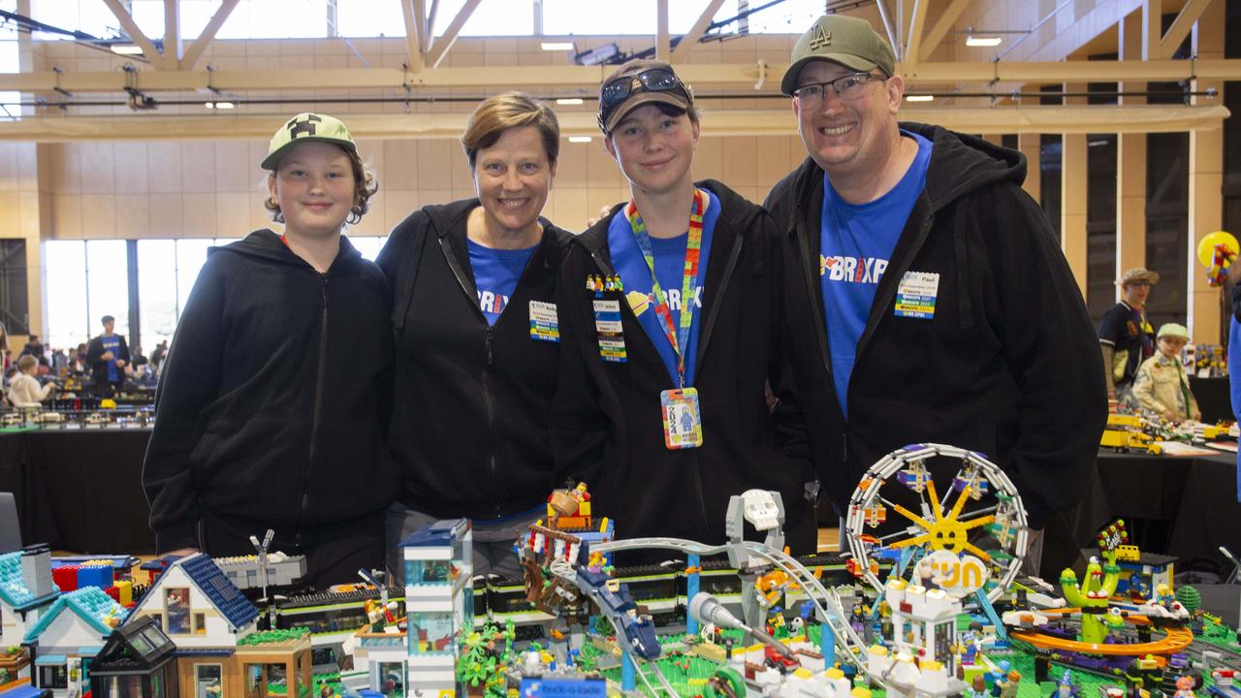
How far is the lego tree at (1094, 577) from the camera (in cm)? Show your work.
Opposite edges: (1116, 521), (1093, 643)
Physical size ≈ 30.3 cm
Size in pixels = √((1116 − 1093)² + (643 − 521)²) = 124 px
Focal length ≈ 900 px
Depth = focal length × physical size ÷ size in pixels = 900 × 30.3 ÷ 124 = 219.9 cm
